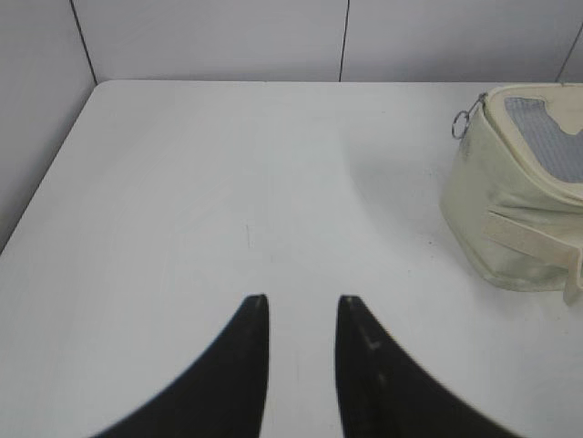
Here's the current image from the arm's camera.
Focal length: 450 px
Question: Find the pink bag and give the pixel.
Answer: This photo doesn't show any pink bag.

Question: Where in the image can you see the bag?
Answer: <510, 228>

